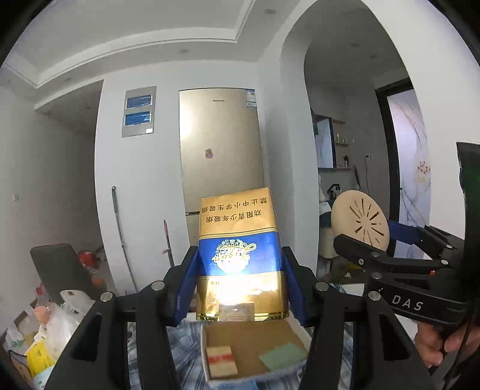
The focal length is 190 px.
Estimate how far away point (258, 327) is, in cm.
41.7
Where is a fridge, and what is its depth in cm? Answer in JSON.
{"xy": [220, 151], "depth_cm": 110.8}
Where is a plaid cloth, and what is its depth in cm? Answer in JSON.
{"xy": [184, 337], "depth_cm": 37.6}
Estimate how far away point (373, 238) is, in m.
0.146
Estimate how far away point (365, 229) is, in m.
0.151
